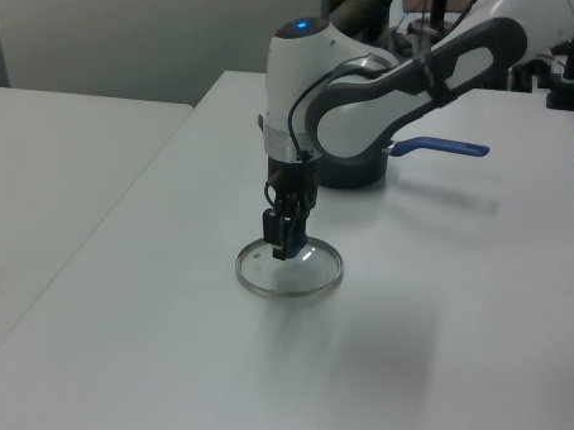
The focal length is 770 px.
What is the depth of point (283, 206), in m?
1.112
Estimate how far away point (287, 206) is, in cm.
111.4
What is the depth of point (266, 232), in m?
1.128
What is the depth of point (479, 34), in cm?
82.0
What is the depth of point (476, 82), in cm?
84.7
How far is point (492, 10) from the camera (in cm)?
82.2
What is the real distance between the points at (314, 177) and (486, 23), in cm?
33.2
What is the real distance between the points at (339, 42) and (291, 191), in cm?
22.0
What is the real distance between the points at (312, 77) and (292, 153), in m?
0.111
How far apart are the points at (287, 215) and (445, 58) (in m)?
0.353
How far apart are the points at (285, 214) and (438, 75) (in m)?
0.334
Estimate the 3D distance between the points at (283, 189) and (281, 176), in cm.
2.0
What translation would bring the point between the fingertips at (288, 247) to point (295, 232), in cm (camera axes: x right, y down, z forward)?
1.2, -2.5, 1.6
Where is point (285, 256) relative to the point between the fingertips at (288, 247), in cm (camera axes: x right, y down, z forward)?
-1.1, 1.5, -3.4
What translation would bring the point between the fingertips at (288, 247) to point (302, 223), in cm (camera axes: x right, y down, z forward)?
2.1, -3.7, -0.2
